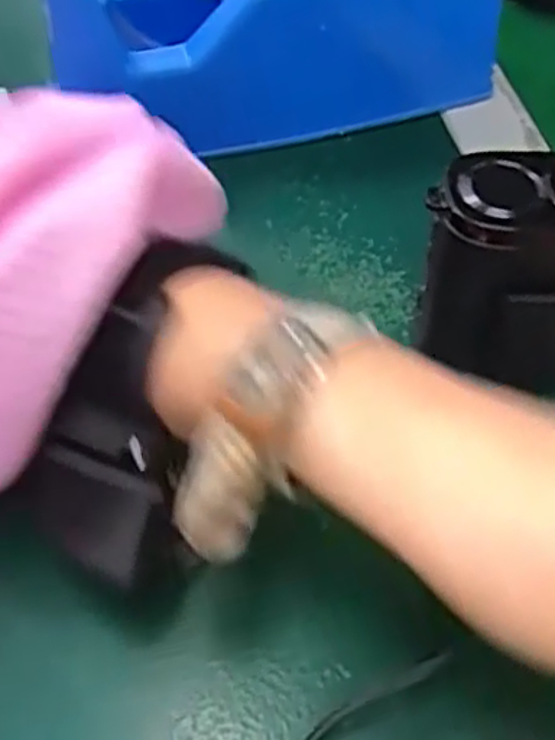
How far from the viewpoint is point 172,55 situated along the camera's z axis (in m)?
0.35

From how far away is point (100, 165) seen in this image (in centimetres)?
24.2

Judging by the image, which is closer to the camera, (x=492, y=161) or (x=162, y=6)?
(x=492, y=161)

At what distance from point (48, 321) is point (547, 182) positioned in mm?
156

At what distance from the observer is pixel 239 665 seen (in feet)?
0.85

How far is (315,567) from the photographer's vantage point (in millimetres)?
270

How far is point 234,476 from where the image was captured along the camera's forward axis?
0.22 metres

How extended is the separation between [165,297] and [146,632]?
3.93 inches

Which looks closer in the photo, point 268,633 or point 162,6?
point 268,633

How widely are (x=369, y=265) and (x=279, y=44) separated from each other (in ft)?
0.33

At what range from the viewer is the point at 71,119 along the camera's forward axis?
0.796ft

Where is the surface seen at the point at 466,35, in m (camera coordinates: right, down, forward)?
(0.088, -0.156, 0.390)

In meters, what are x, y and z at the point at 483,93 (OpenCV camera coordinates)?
(0.101, -0.136, 0.414)

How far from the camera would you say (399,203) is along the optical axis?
14.87 inches

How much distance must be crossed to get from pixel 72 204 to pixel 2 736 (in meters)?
0.14

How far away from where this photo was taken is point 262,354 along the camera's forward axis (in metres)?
0.21

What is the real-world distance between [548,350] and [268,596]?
122 millimetres

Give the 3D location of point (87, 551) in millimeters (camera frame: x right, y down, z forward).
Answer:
(-52, 49, 249)

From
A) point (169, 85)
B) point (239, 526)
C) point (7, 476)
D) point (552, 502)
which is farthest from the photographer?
point (169, 85)

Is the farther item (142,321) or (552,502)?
(142,321)

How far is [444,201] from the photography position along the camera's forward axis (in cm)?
26.8

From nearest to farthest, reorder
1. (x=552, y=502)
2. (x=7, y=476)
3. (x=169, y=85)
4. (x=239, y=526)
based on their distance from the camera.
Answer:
(x=552, y=502)
(x=239, y=526)
(x=7, y=476)
(x=169, y=85)
